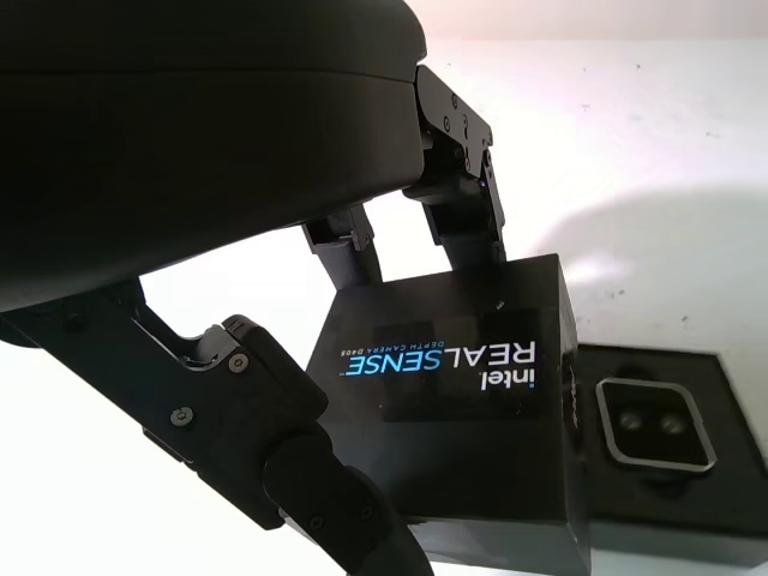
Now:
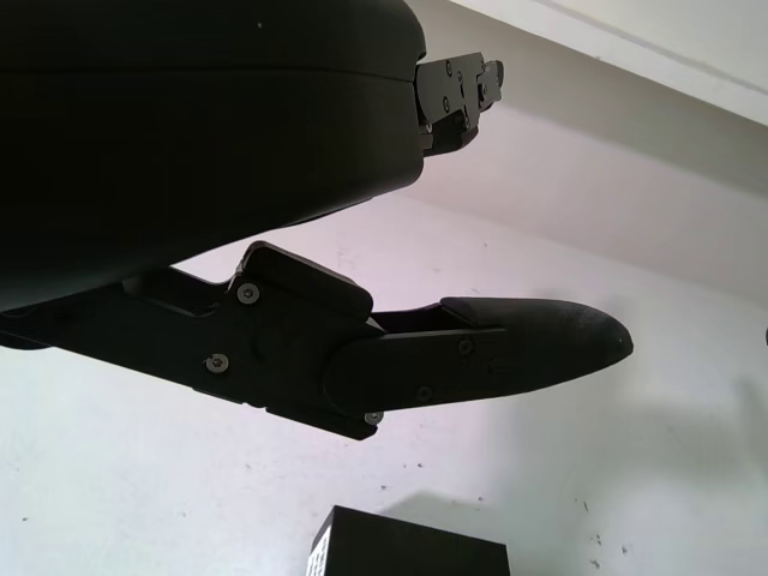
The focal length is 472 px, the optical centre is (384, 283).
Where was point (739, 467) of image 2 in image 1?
out of view
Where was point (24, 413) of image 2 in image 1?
[273, 299]
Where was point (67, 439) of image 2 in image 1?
[309, 316]
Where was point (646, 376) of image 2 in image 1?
out of view
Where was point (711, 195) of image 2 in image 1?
out of view
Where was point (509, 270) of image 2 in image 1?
[707, 88]
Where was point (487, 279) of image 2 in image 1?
[680, 103]
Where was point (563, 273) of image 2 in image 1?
out of view
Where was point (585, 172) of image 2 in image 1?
out of view
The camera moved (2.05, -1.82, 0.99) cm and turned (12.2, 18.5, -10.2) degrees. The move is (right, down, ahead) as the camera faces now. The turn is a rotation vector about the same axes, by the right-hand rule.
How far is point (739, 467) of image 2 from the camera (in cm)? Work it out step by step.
Same point in image 1: out of view, so can't triangulate
Estimated depth: about 34.7 cm
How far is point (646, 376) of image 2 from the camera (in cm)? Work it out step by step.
Same point in image 1: out of view, so can't triangulate
Estimated depth: about 39.2 cm
